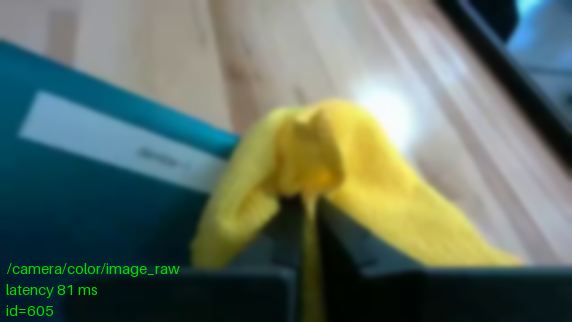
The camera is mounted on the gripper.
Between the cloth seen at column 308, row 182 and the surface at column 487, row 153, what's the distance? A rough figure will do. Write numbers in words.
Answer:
Two hundred thirty-five millimetres
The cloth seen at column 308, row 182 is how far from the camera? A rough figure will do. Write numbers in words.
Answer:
One hundred two millimetres
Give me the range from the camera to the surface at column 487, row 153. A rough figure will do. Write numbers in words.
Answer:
Two hundred fifty-nine millimetres
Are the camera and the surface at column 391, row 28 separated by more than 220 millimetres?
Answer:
Yes
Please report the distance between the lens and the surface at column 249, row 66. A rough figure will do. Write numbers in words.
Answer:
Two hundred nineteen millimetres
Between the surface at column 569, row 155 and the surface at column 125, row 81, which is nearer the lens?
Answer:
The surface at column 125, row 81
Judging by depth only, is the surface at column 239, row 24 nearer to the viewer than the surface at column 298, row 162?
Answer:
No
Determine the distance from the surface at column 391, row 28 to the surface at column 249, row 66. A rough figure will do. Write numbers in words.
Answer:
One hundred ninety-one millimetres
